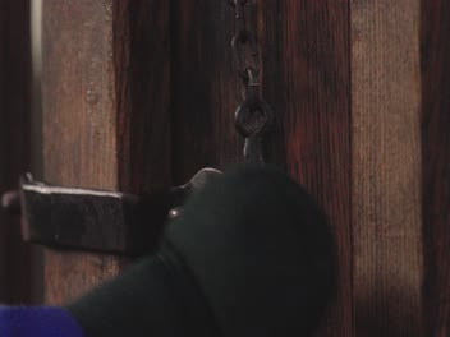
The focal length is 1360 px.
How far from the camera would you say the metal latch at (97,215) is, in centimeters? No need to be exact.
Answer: ~78 cm
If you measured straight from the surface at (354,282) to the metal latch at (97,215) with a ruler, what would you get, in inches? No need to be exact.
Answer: ~6 in
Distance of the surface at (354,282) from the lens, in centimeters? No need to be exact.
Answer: ~70 cm
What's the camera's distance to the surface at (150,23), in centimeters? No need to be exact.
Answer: ~78 cm
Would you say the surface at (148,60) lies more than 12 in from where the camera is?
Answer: yes
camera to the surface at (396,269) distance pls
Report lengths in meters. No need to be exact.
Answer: ~0.68 m
